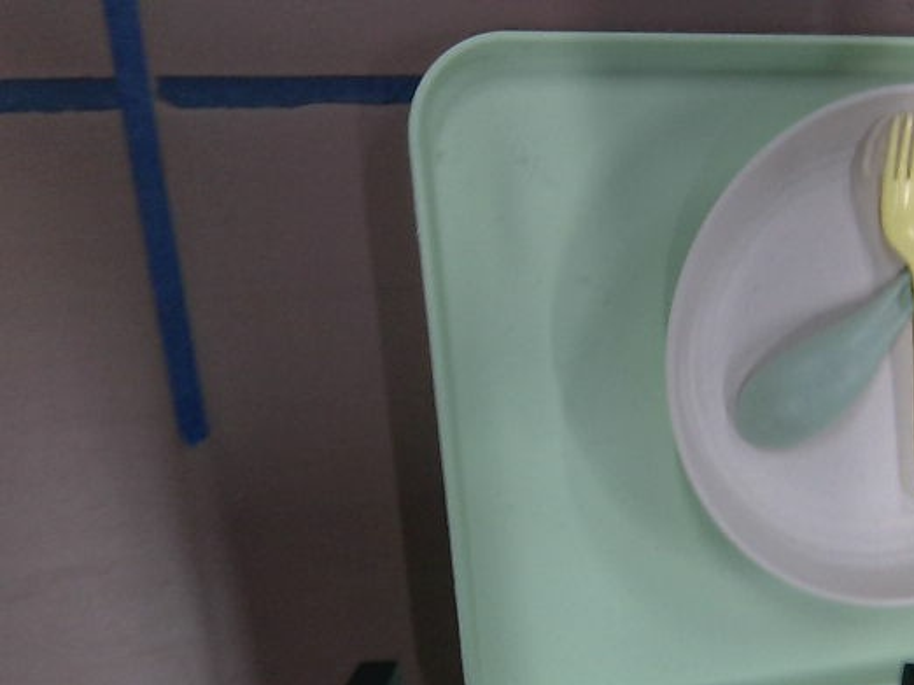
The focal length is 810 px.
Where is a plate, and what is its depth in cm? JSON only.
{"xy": [827, 512], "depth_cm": 34.2}
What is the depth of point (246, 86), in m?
0.282
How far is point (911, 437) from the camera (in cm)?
34.1
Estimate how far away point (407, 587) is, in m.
0.322
